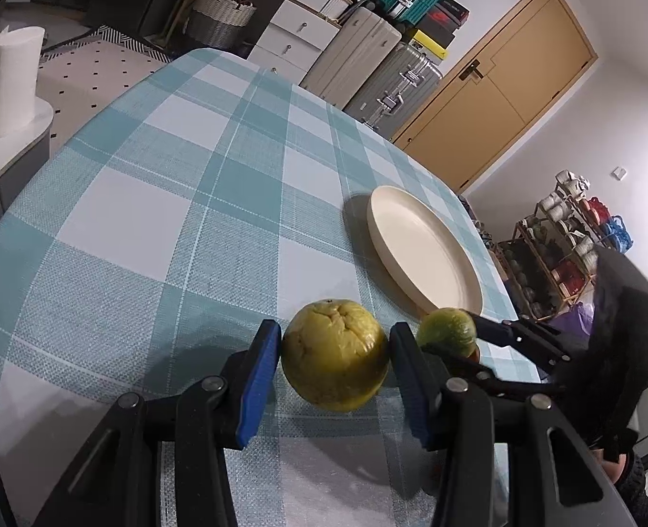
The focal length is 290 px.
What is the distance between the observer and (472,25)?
5.229 ft

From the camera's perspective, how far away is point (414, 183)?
0.609 m

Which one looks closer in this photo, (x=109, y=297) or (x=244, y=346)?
(x=109, y=297)

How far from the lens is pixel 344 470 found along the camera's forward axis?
0.541 feet

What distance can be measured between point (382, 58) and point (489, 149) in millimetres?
1721

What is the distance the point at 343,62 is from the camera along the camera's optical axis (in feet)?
4.888

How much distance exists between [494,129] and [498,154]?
0.311 meters

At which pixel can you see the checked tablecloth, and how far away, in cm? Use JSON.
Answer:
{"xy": [176, 220], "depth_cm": 20.7}

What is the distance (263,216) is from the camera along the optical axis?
26.9cm

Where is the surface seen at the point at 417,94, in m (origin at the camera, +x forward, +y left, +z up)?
(1.654, -0.617, 1.131)

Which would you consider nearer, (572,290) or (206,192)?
(206,192)

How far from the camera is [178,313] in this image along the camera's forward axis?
170 mm

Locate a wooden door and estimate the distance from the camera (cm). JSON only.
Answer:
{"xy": [500, 96], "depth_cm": 206.1}

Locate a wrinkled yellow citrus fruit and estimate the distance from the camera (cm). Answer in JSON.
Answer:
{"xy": [334, 356], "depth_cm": 10.3}

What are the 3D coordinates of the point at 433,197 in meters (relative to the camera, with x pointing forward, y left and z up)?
(0.642, -0.258, 0.154)

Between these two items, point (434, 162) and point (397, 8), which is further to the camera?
point (434, 162)

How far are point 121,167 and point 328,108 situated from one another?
1.666 ft

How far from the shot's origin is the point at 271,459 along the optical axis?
0.480 ft

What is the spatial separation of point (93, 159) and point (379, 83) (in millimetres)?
1888

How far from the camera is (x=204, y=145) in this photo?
0.276 meters
